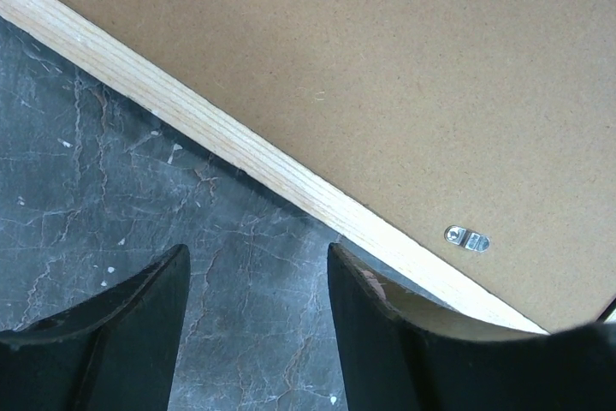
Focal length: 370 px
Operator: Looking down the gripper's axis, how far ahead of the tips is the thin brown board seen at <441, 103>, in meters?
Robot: ~0.049 meters
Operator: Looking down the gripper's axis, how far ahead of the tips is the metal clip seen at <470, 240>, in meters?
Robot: ~0.015 meters
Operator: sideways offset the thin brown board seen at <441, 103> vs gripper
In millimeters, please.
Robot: right: 77 millimeters
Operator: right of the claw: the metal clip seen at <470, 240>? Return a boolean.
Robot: true
